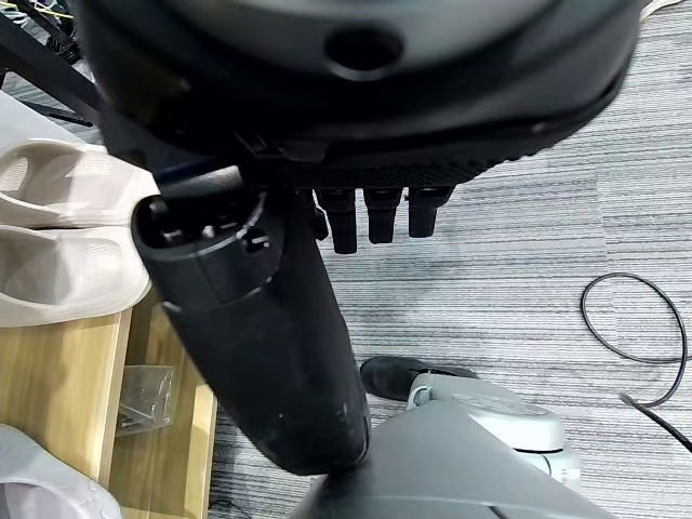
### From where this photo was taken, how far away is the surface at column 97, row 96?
31.6 centimeters

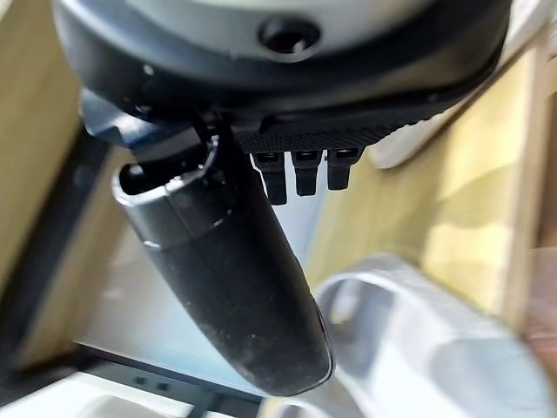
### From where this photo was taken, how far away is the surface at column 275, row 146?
7.2 centimeters

